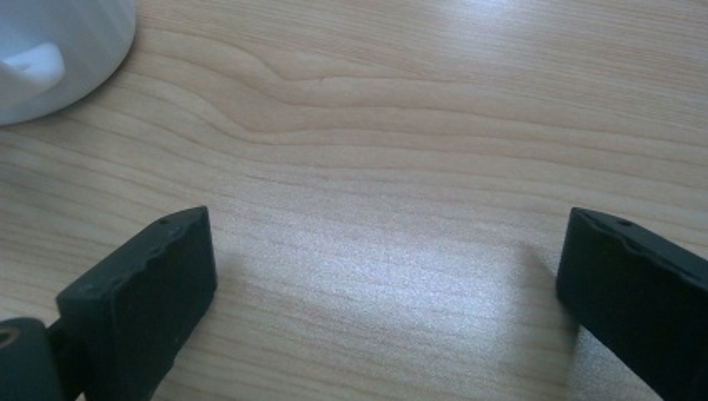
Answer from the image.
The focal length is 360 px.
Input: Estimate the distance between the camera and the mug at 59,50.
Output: 109 mm
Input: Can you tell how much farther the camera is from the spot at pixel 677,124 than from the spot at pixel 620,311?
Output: 53 mm
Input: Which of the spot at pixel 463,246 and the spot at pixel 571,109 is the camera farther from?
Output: The spot at pixel 571,109
